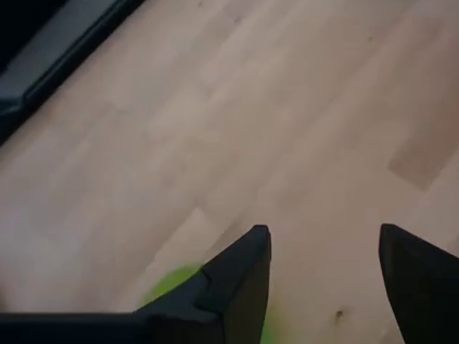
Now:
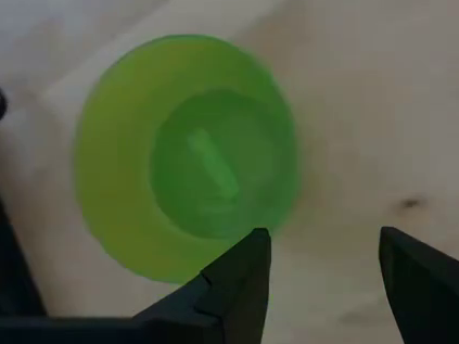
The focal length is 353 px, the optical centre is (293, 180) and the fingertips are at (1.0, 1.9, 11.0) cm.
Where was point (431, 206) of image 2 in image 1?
[352, 313]
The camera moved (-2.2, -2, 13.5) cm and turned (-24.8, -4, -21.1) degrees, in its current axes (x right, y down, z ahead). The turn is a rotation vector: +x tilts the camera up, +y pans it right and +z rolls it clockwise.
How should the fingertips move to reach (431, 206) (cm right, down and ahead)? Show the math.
In image 1: (352, 313)
Lens distortion: small
Corrected for the turn = (352, 313) rotated by (24.8, 4, 21.1) degrees = (350, 174)
Disparity in x = 350 − 431 = -81 px
Pixels from centre = 350 − 293 = 57 px
Depth = (focal length × move right − pixels from centre × move ahead) ÷ disparity = (353 × (-2.2) − 57 × 13.5) ÷ (-81) = (-776.6 − 769.5) ÷ (-81) = -1546.1 ÷ (-81) = 19.1 cm
Right of the camera = (x − centre x) × depth ÷ focal length = (431 − 293) × 19.1 ÷ 353 = 7.5 cm
Down from the camera = (y − centre y) × depth ÷ focal length = (206 − 180) × 19.1 ÷ 353 = 1.4 cm
From the fingertips = (right, down, depth) − fingertips = (7.5, 1.4, 19.1) − (1.0, 1.9, 11.0) = (6.5, -0.5, 8.1) cm
Between the fingers? no
